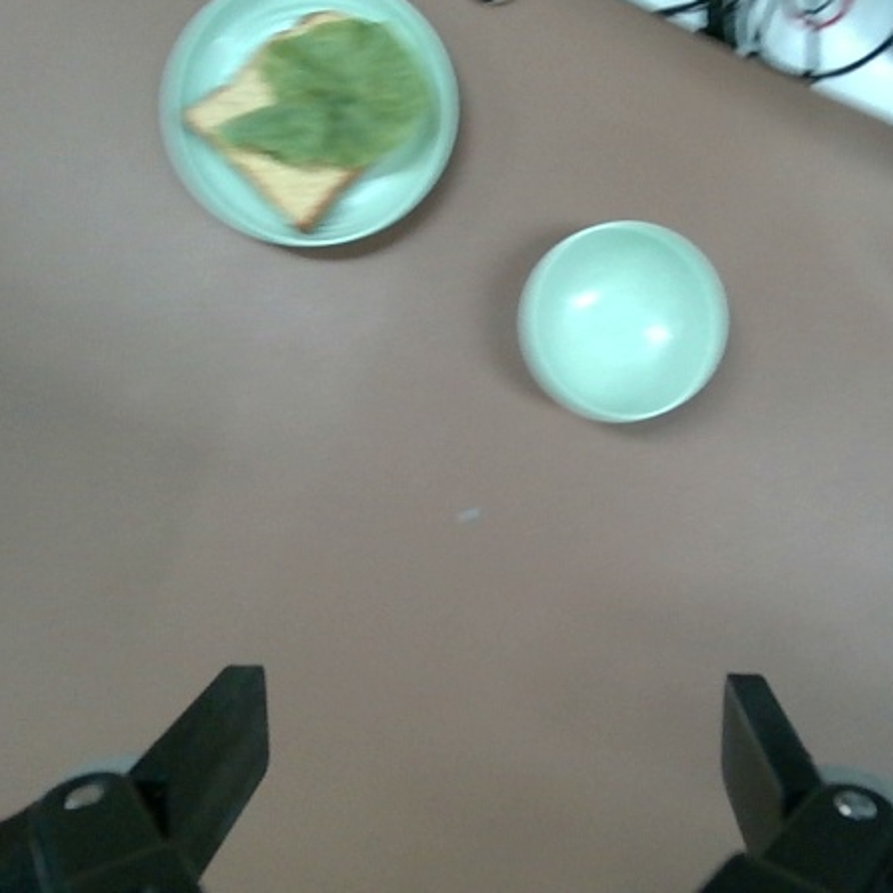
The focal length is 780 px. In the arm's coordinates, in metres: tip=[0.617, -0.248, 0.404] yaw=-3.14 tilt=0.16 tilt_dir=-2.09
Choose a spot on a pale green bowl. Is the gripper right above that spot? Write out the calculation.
Pale green bowl: at (625, 313)
Spot straight below the gripper: (488, 534)
Error right in the image ≈ 0.102 m
Error up in the image ≈ 0.159 m
Image right, in the arm's axes = (cos(yaw), sin(yaw)) = (cos(-3.14), sin(-3.14)) = (-1.000, -0.002)
Image up, in the arm's axes = (-sin(yaw), cos(yaw)) = (0.002, -1.000)
Move = error right × image right + error up × image up = 0.102 × (-1.000, -0.002) + 0.159 × (0.002, -1.000) = (-0.102, -0.159) m
Target = tip + move = (0.617, -0.248) + (-0.102, -0.159) = (0.515, -0.407) m
Distance to move = √((-0.102)² + (-0.159)²) = 0.189 m
Lined up (within 0.02 m)? 0.189 ≥ 0.02, so no
